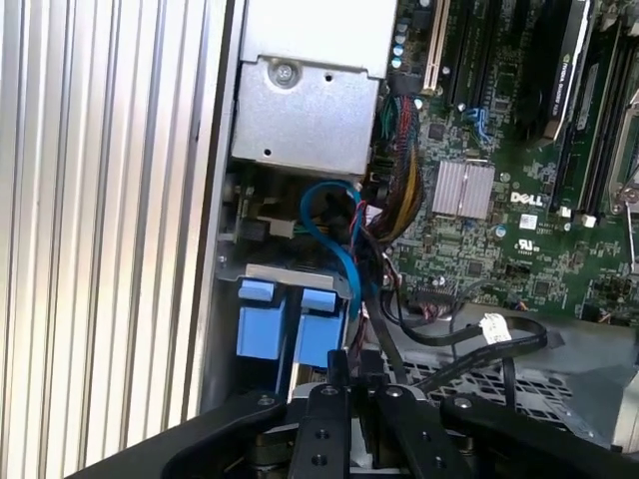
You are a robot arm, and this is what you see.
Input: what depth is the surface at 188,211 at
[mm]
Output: 355 mm.
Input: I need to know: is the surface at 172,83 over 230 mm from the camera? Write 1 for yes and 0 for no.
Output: 1
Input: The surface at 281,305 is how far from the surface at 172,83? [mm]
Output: 247 mm.
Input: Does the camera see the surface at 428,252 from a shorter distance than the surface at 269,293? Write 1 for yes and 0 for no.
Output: 0
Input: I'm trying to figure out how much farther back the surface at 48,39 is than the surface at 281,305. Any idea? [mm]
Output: 137 mm.
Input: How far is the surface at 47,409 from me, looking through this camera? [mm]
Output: 384 mm.
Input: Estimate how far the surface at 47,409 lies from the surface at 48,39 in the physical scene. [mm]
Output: 346 mm.
